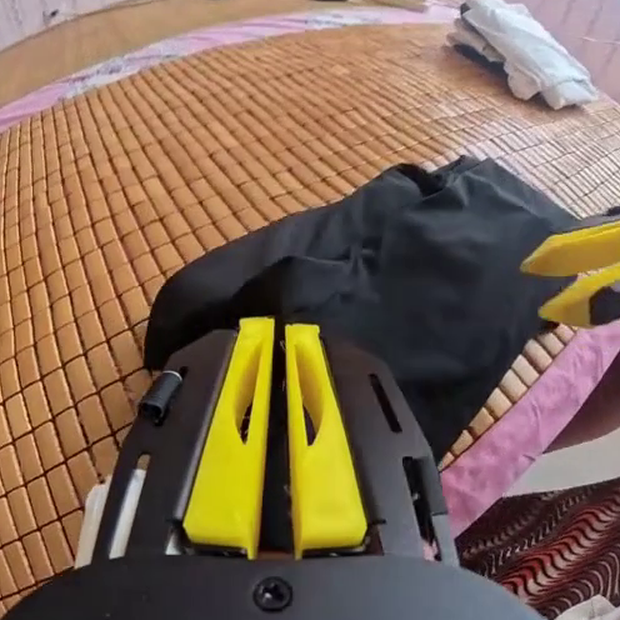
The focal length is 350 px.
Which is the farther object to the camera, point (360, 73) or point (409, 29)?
point (409, 29)

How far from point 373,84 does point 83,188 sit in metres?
0.533

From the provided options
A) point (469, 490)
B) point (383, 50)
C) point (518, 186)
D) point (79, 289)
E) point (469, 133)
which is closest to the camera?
point (469, 490)

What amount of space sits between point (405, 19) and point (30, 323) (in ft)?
4.146

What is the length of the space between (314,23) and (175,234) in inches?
32.94

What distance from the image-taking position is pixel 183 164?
0.432m

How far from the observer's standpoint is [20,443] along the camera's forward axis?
0.236 m

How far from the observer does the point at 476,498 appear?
0.267 m

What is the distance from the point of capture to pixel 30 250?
345 millimetres

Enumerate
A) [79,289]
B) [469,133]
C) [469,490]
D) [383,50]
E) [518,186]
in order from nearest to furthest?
[469,490]
[79,289]
[518,186]
[469,133]
[383,50]

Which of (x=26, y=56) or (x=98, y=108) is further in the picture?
(x=26, y=56)

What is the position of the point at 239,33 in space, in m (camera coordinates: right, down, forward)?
(-0.167, -0.707, 0.722)

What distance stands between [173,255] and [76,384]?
16.4 centimetres

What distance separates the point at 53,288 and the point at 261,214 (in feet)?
0.828

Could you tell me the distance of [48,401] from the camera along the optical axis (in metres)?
0.261

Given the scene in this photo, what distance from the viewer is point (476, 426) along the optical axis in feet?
0.911

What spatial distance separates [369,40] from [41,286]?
885 millimetres

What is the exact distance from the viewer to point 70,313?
0.309 metres

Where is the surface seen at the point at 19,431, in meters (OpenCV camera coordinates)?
(-0.265, 0.111, 0.240)

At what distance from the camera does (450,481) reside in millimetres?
261

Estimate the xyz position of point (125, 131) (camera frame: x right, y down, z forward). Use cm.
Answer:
(-29.1, -28.9, 47.5)

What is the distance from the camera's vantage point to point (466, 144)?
0.495 meters
